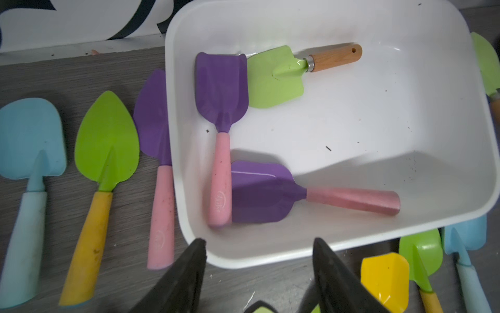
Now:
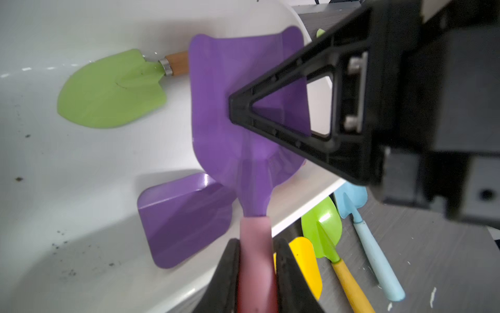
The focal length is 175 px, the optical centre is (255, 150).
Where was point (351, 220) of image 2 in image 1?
[454, 259]
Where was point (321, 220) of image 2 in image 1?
[420, 246]
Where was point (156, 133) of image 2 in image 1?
[288, 121]
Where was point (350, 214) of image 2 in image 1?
[455, 253]
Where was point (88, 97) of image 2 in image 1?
[252, 84]
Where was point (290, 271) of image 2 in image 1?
on the gripper
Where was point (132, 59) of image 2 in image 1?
[286, 54]
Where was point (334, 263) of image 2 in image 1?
[425, 291]
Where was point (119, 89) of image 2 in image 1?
[271, 79]
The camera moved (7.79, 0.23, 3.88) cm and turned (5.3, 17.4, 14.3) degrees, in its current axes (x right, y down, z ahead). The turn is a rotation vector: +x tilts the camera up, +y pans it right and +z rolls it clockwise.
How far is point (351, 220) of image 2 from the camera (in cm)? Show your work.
Match in image 1: (454, 259)
Lens distortion: small, but non-square pixels can throw off triangulation
Depth by eye: about 28.3 cm
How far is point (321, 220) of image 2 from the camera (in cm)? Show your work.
Match in image 1: (420, 246)
Lens distortion: small, but non-square pixels can throw off triangulation
Depth by eye: about 25.3 cm
